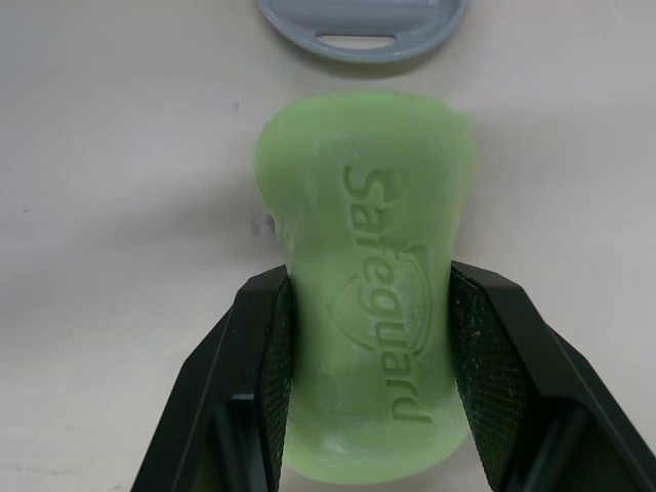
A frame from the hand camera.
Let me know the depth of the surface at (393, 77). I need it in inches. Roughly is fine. about 4 in
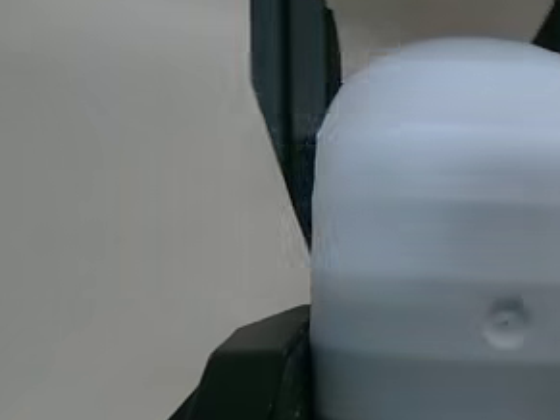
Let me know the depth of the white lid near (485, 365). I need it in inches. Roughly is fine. about 3 in
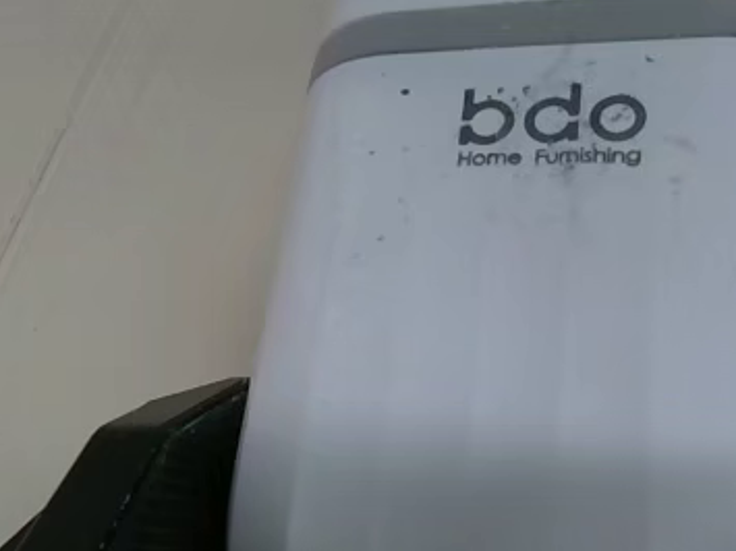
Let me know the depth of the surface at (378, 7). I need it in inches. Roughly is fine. about 4 in
